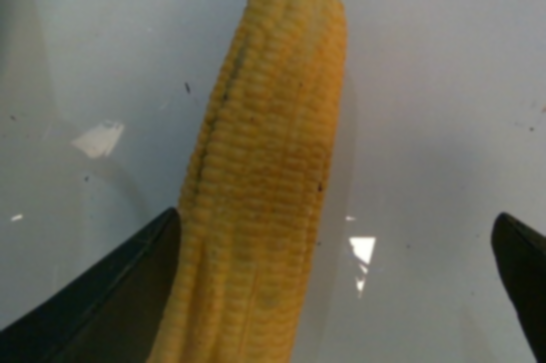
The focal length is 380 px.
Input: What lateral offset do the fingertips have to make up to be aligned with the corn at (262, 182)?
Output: left 2.1 cm
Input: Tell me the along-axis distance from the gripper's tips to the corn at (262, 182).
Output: 1.9 cm
